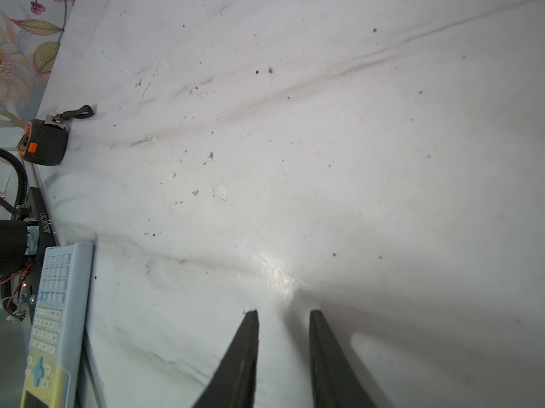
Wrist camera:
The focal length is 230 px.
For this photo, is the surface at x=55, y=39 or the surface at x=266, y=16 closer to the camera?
surface at x=266, y=16
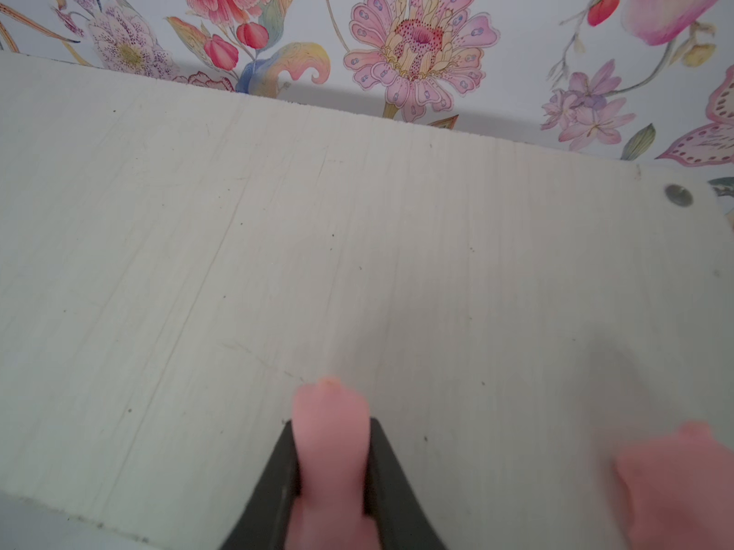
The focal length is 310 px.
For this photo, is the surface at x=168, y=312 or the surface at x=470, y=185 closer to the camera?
surface at x=168, y=312
